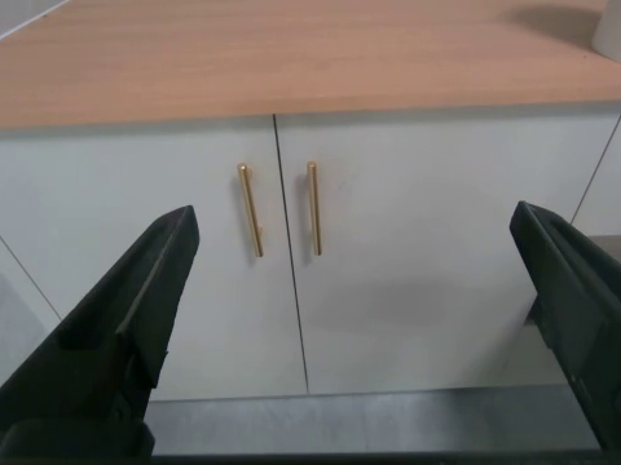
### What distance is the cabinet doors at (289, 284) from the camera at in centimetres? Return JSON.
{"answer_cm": 64.2}

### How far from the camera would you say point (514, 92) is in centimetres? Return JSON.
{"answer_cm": 42.9}

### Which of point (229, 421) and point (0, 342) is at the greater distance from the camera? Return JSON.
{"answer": "point (229, 421)"}

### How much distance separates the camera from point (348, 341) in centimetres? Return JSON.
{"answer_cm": 75.8}

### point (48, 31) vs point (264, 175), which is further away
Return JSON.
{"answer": "point (48, 31)"}

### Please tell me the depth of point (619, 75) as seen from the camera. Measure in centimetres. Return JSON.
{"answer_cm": 45.5}

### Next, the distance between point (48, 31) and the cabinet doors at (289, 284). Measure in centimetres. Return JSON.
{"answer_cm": 53.6}

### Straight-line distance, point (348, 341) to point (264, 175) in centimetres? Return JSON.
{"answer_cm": 38.8}

